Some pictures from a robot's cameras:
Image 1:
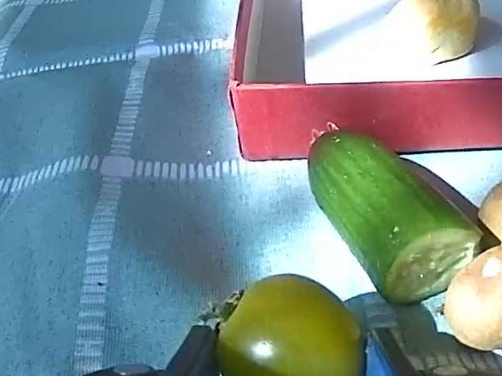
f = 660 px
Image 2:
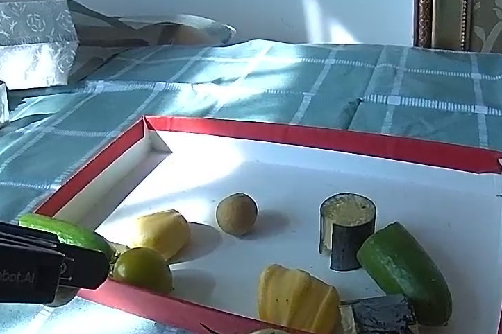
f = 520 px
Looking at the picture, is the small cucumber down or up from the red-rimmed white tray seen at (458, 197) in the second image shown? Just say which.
down

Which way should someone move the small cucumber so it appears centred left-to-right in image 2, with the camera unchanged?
left

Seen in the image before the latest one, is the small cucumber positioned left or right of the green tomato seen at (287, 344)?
right

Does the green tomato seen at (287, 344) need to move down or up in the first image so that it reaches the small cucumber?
up

